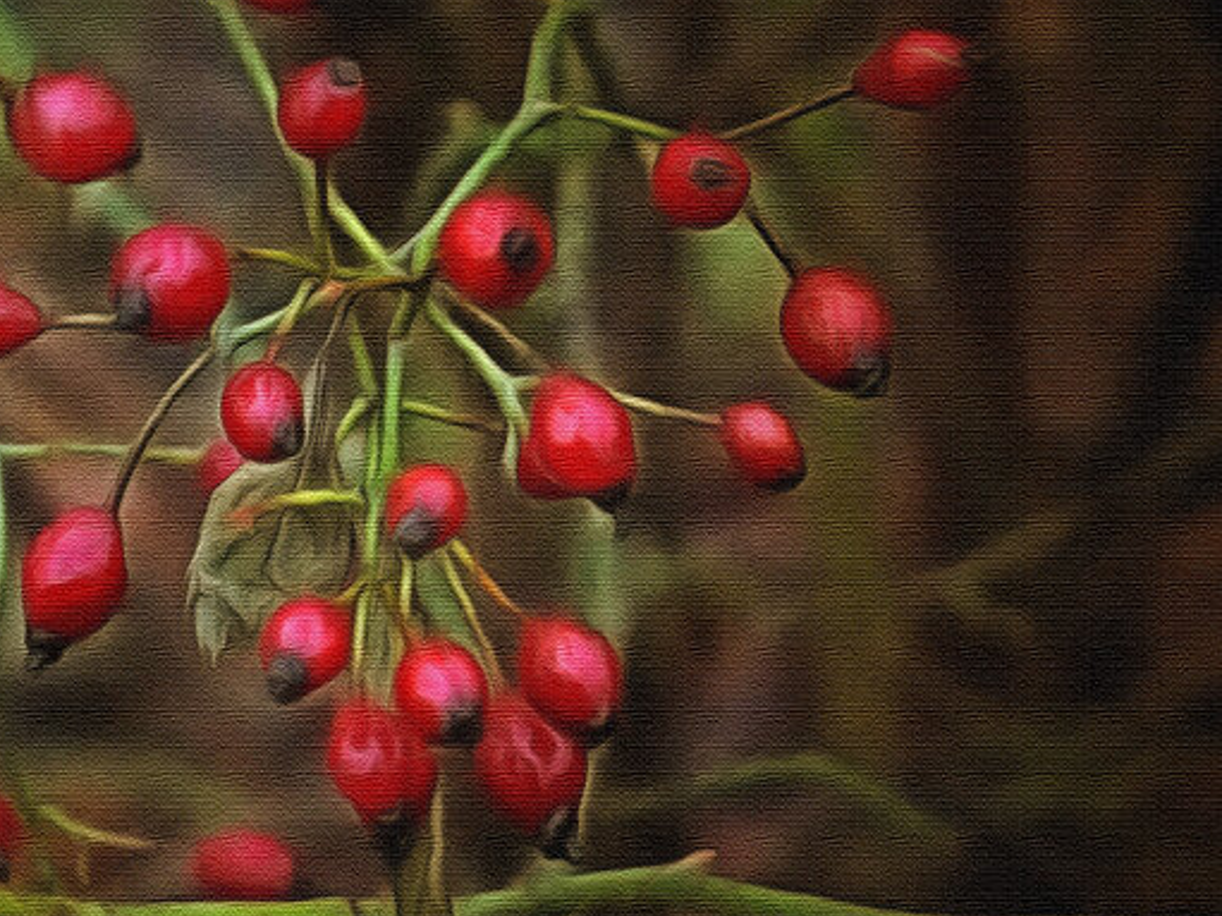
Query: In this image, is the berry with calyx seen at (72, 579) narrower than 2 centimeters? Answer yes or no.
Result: yes
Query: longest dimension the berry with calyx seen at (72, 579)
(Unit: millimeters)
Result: Around 11 millimeters, longest side.
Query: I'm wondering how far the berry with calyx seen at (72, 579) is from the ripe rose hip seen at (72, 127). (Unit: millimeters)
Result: They're about 31 millimeters apart.
